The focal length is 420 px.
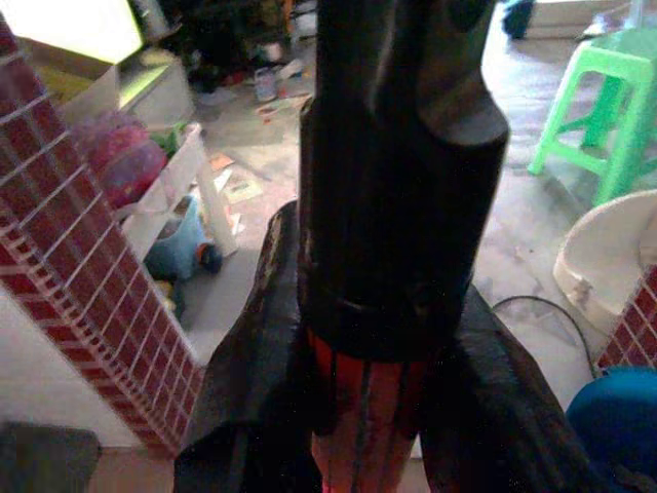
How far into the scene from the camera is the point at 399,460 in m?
0.082

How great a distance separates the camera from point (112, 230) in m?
0.635

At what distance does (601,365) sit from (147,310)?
865 mm

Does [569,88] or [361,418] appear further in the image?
[569,88]

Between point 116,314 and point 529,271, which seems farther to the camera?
point 529,271

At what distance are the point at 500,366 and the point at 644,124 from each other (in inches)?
50.82

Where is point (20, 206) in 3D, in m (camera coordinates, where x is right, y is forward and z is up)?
(-0.354, 0.475, 0.044)

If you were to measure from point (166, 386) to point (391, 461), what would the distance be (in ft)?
2.566

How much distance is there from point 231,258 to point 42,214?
27.99 inches

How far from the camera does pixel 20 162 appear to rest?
48.0 centimetres

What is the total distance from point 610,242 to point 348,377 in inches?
42.25

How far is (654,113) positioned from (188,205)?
1236mm

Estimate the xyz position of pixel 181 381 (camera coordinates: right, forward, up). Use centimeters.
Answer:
(-29.1, 81.6, -26.8)

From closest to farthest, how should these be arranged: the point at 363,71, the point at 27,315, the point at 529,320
the point at 363,71 → the point at 27,315 → the point at 529,320

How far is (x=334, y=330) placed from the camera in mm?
57

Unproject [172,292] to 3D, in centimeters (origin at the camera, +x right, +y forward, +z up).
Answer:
(-38.1, 101.4, -11.4)

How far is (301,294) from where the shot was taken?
0.201 feet

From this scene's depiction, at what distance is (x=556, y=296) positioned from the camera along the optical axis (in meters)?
0.961

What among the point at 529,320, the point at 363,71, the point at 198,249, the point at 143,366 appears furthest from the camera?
the point at 198,249

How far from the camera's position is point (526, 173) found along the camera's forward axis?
52.76 inches

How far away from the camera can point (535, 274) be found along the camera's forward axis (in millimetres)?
1018

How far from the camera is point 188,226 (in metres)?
1.135
